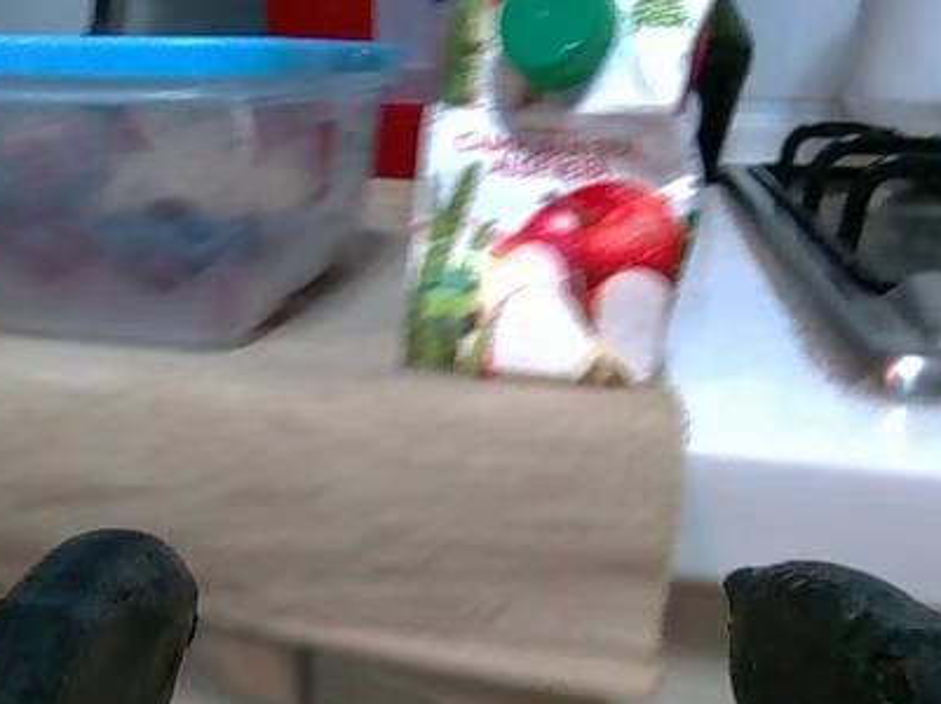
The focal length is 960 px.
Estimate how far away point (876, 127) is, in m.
0.574
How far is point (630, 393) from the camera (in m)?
0.232
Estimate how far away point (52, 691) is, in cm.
6.8
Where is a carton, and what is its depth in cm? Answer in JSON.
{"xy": [554, 167], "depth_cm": 24.9}
